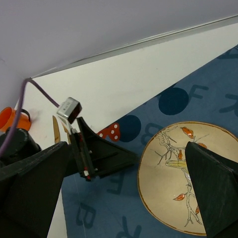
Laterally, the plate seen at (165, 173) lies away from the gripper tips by eight centimetres right.
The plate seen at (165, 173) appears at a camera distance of thirty-eight centimetres.
